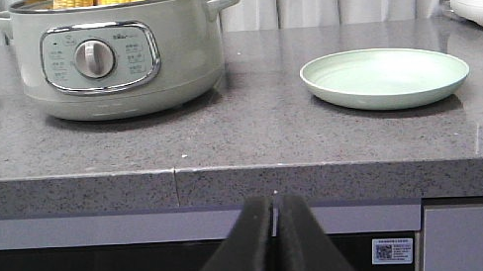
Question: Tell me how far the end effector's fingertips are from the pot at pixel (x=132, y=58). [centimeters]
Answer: roughly 43.7 centimetres

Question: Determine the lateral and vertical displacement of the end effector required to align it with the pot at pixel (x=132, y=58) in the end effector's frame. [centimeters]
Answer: left by 14.8 centimetres, down by 6.5 centimetres

